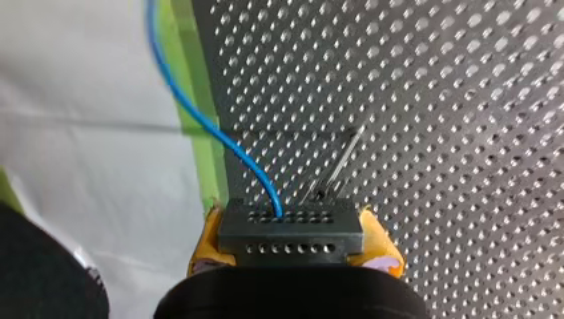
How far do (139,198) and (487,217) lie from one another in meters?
0.432

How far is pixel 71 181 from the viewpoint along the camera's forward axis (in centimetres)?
59.2

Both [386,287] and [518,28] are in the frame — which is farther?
[518,28]

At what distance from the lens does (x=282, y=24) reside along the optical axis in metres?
0.370

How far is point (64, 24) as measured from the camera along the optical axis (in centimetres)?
46.5

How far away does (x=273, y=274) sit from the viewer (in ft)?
0.272

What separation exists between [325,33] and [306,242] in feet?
0.953

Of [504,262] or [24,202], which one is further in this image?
[24,202]

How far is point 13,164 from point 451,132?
0.624m

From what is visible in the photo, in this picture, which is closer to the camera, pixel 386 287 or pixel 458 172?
pixel 386 287

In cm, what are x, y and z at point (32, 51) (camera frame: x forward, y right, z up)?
(50.2, -31.4, 15.0)

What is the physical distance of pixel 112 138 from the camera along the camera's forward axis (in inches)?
20.47

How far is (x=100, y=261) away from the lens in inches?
27.00

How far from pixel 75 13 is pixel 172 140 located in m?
0.175

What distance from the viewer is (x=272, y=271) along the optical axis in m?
0.083

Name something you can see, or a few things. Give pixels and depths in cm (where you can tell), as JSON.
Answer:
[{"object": "black perforated connector", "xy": [290, 230], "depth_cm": 11.2}, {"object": "blue cable", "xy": [200, 120]}]

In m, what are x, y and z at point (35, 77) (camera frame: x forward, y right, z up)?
(0.522, -0.322, 0.121)

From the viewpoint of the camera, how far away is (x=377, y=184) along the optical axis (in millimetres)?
407
